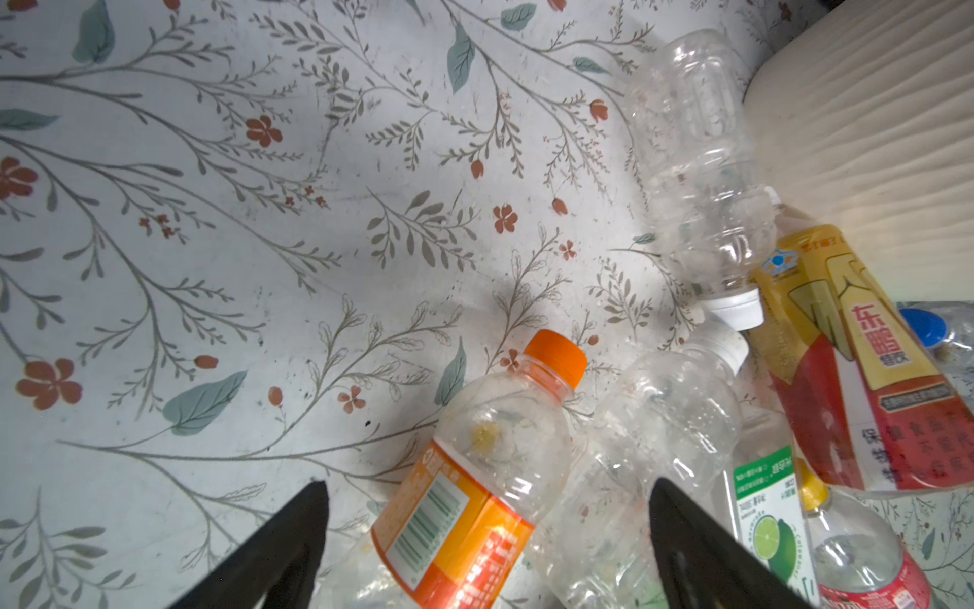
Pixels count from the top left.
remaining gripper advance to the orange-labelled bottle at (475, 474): 3.0 centimetres.
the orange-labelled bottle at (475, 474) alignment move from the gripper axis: 0.4 centimetres to the left and 2.7 centimetres down.
